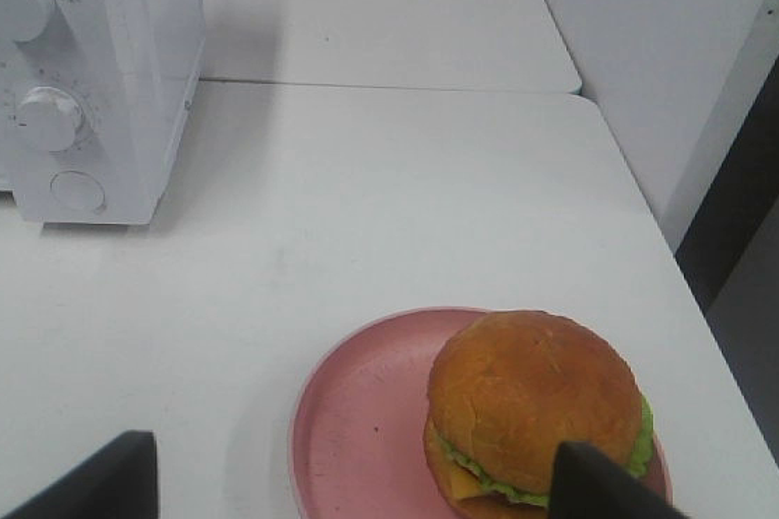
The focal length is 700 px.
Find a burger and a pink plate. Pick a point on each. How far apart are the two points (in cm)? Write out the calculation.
Burger: pixel (533, 417), depth ≈ 29.8 cm
Pink plate: pixel (362, 474), depth ≈ 38.6 cm
Offset in the image plane ≈ 8.6 cm
Depth offset = 38.6 − 29.8 = 8.8 cm
Total distance = √(offset in the image plane² + depth offset²) = √(8.6² + 8.8²) = 12.3 cm
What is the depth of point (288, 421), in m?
0.419
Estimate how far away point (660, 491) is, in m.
0.366
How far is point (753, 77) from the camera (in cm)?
48.3
